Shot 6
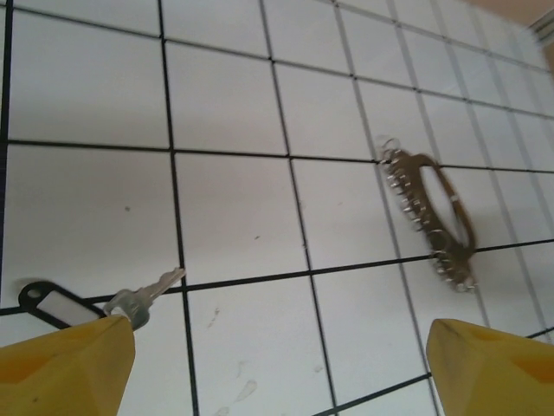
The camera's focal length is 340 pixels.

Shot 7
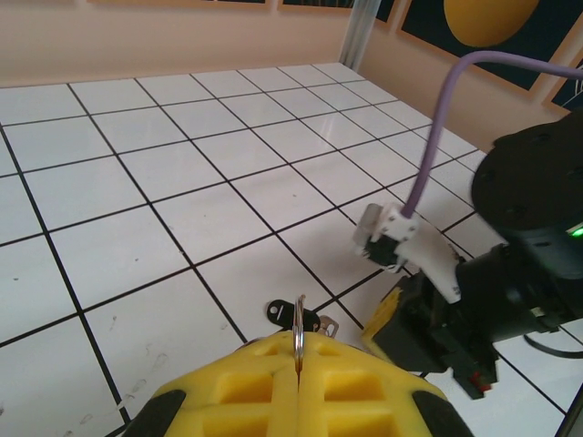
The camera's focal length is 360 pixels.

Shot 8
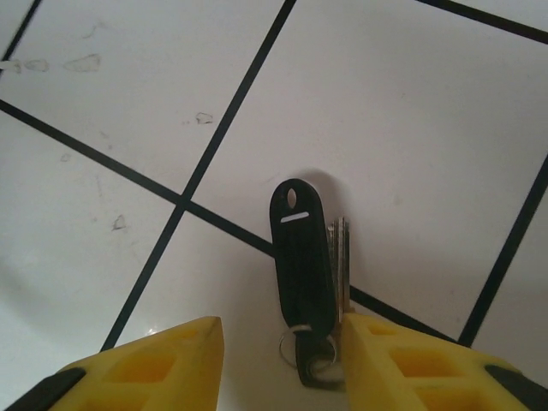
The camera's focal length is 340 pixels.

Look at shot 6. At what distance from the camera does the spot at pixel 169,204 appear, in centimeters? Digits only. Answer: 23.8
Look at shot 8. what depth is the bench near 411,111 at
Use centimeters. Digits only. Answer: 11.0
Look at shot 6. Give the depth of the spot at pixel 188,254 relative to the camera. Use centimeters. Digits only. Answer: 23.4
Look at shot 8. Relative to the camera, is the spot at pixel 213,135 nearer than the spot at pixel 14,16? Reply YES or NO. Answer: YES
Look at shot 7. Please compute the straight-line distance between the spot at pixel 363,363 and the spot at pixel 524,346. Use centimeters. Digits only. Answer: 37.3
